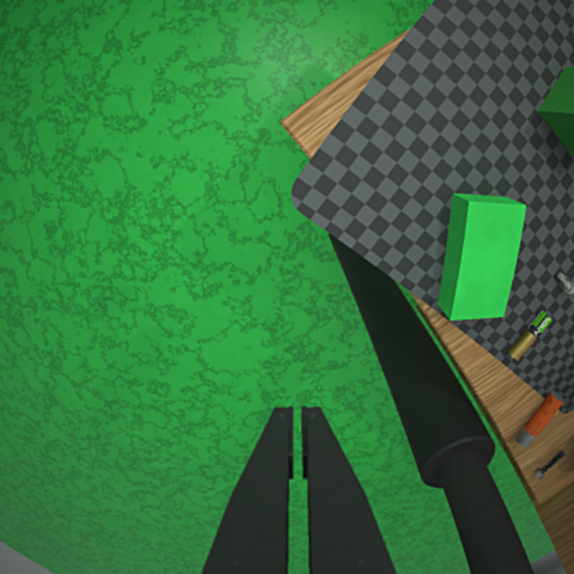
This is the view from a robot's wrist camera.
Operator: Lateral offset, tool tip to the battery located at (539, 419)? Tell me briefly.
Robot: About 27.1cm right.
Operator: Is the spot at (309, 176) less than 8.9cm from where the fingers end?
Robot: No
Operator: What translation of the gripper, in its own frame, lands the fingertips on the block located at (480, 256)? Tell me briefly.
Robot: Move 12.7cm right, 2.9cm up and 11.1cm forward.
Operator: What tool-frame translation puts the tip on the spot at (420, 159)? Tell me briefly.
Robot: About 8.4cm right, 8.8cm up and 13.7cm forward.
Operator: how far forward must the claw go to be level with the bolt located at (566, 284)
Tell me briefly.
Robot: About 13.1cm.
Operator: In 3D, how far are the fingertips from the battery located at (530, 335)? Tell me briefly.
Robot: approx 24.9cm
